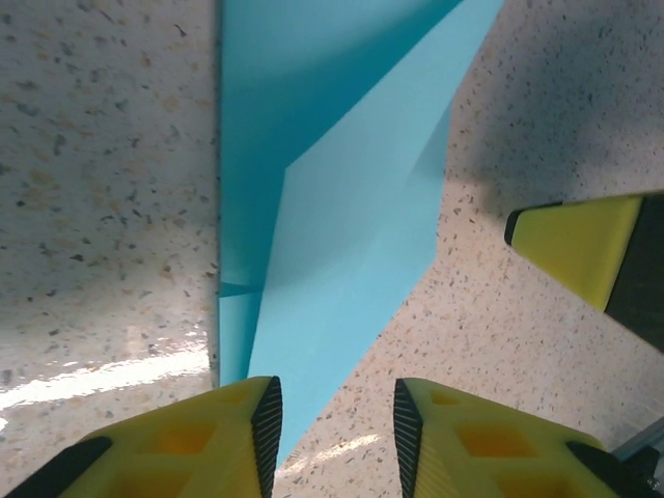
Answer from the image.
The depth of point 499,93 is 17.8 cm.
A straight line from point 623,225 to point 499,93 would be 8.8 cm long.
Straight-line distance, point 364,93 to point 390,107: 1.3 cm.
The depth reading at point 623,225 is 11.7 cm.
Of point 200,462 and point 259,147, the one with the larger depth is point 259,147.
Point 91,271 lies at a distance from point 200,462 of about 7.4 cm.
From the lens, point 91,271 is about 11.0 cm away.
